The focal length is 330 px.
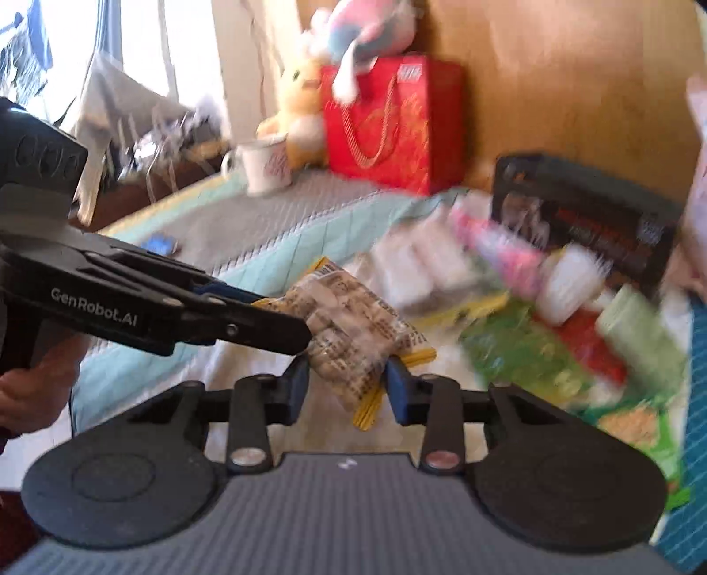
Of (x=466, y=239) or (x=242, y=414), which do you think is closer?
(x=242, y=414)

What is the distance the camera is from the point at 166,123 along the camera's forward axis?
0.697 m

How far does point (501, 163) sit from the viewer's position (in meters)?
0.292

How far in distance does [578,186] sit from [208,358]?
13.16 inches

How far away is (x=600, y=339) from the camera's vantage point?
179 millimetres

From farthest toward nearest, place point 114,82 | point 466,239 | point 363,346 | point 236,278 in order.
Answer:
point 114,82 > point 236,278 > point 466,239 > point 363,346

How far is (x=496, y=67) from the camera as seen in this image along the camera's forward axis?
0.350 meters

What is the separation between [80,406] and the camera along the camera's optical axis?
18.6cm

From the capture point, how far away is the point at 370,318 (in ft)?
0.462

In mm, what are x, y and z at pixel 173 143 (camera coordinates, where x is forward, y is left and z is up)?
(715, 448, 362)

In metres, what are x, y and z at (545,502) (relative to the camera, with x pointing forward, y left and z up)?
(0.037, -0.033, -0.036)

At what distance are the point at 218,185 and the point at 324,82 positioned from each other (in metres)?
0.271

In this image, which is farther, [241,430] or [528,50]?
[528,50]

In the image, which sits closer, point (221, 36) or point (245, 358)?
point (245, 358)

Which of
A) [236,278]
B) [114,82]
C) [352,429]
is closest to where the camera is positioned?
[352,429]

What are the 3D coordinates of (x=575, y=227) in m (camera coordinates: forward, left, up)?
(0.243, -0.210, 0.051)

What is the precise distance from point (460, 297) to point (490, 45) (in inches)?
14.99

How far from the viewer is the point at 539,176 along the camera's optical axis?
25.1 centimetres

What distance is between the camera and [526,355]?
0.575ft

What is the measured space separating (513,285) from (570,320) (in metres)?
0.055

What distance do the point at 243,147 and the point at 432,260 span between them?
37.8 cm

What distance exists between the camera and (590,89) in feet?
0.867

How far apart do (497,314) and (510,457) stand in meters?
0.172
